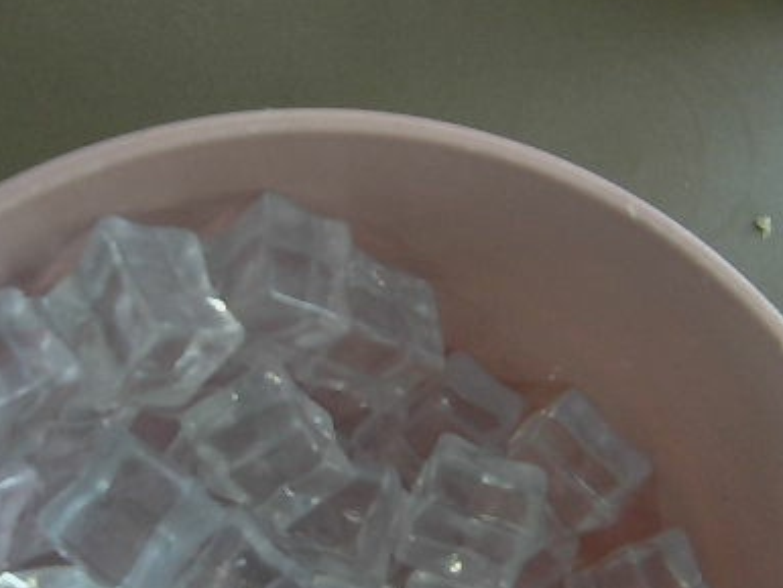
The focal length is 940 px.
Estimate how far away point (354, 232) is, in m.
0.170
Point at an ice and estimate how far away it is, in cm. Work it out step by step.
Pixel: (141, 314)
Edges: (71, 346), (207, 277)
Span in pixels = sqrt((207 - 71)^2 + (346 - 277)^2) = 153 px
Real span ≈ 2.5 cm
Depth = focal length * real span / span in pixels = 940 * 2.5 / 153 = 15.4 cm
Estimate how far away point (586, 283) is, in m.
0.169
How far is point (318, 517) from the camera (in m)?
0.188
